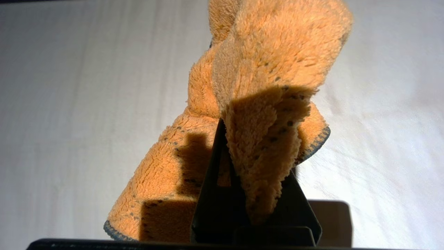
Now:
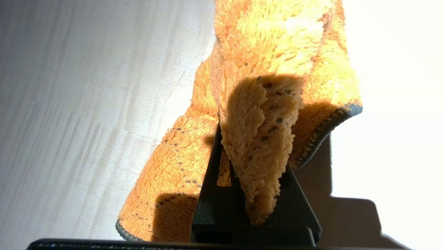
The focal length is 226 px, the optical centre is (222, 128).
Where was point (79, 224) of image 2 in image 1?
out of view
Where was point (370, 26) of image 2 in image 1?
hidden
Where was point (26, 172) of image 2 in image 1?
out of view
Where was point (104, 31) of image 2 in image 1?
out of view
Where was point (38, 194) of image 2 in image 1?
out of view
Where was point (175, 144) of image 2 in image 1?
moved
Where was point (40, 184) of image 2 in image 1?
out of view
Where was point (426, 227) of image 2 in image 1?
out of view
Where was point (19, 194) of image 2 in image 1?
out of view
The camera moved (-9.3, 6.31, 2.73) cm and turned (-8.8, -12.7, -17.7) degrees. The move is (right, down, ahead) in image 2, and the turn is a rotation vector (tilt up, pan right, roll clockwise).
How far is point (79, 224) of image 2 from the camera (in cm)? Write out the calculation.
Match in image 1: out of view, so can't triangulate
Estimated depth ≈ 16.5 cm
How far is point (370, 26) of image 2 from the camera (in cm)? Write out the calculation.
Match in image 1: hidden, so can't triangulate
Estimated depth ≈ 12.6 cm
